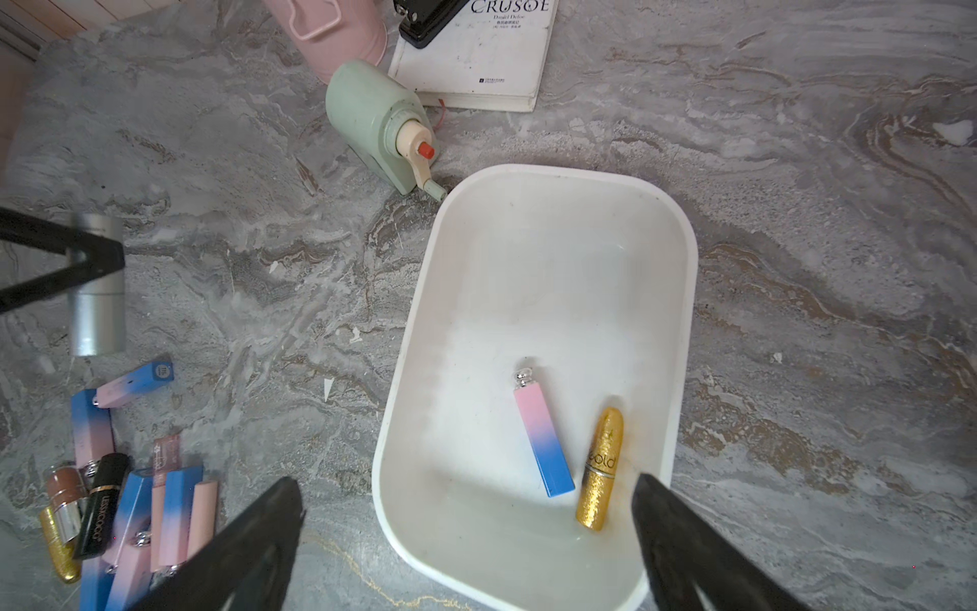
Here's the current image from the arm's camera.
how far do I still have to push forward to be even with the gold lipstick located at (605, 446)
10.7cm.
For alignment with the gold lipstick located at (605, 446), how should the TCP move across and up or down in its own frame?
Right 9.1cm, down 10.0cm.
